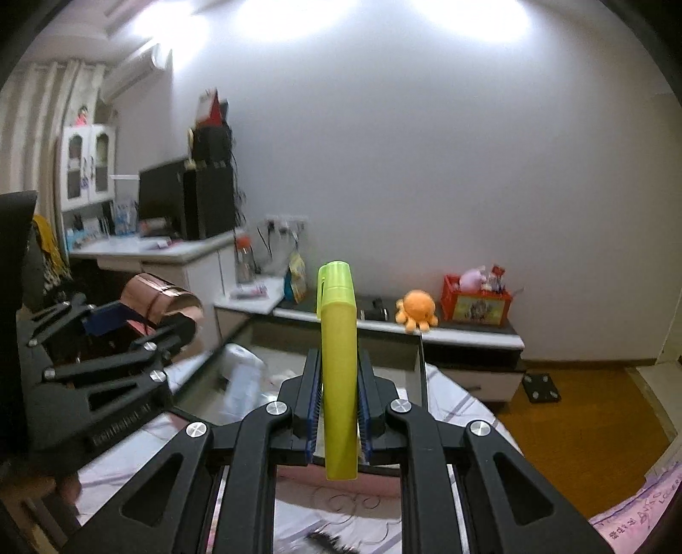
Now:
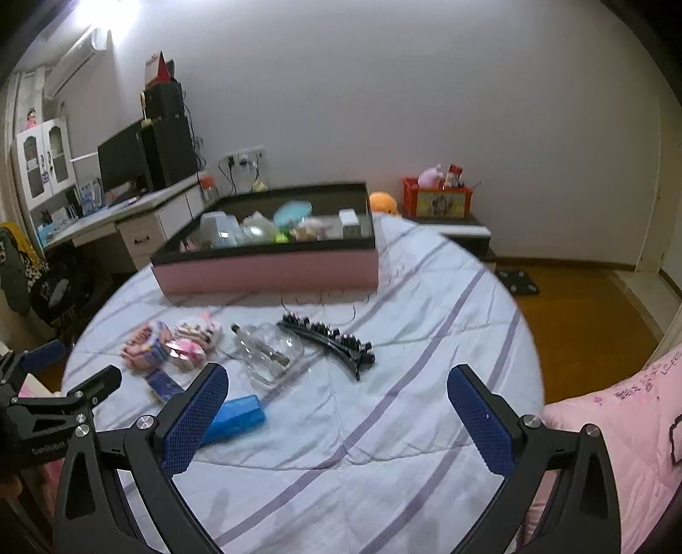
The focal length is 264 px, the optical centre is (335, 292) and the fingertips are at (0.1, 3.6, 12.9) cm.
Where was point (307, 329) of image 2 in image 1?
[337, 550]
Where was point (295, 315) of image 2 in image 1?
[327, 531]
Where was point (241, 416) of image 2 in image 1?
out of view
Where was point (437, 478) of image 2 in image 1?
out of view
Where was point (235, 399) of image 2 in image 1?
out of view
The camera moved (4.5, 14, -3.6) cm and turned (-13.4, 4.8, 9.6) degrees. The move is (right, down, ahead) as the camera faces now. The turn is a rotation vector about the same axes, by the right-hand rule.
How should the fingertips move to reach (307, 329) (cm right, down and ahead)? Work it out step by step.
Same point in image 1: (337, 550)
Lens distortion: too large to triangulate
Depth by eye ≈ 21.8 cm
Right of the camera = (x - centre x) · depth / focal length = (307 - 335) · 21.8 / 264 = -2.3 cm
Down from the camera = (y - centre y) · depth / focal length = (329 - 292) · 21.8 / 264 = 3.1 cm
From the fingertips = (right, down, depth) - fingertips = (-2.3, 3.1, 21.8) - (0.1, 3.6, 12.9) = (-2.4, -0.5, 8.9) cm
Between the fingers? no
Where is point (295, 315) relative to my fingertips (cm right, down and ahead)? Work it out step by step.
Same point in image 1: (327, 531)
Lens distortion: too large to triangulate
Depth by eye ≈ 23.3 cm
Right of the camera = (x - centre x) · depth / focal length = (295 - 335) · 23.3 / 264 = -3.5 cm
Down from the camera = (y - centre y) · depth / focal length = (315 - 292) · 23.3 / 264 = 2.0 cm
From the fingertips = (right, down, depth) - fingertips = (-3.5, 2.0, 23.3) - (0.1, 3.6, 12.9) = (-3.6, -1.6, 10.4) cm
Between the fingers? no
